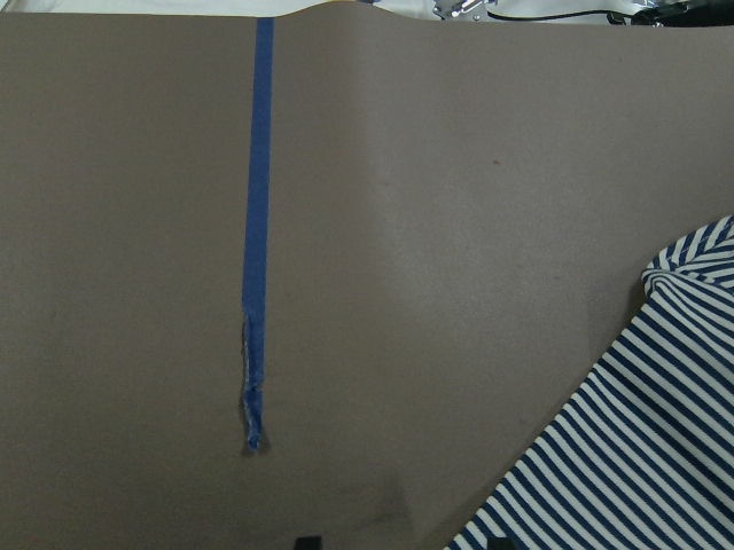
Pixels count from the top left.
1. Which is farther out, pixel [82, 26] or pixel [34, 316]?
pixel [82, 26]
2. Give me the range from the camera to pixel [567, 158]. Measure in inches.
11.1in
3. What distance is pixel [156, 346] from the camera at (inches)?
8.5in
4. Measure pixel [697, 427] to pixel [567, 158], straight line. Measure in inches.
5.7in
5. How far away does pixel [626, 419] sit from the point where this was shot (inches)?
8.4in
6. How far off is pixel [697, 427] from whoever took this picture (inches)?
8.1in
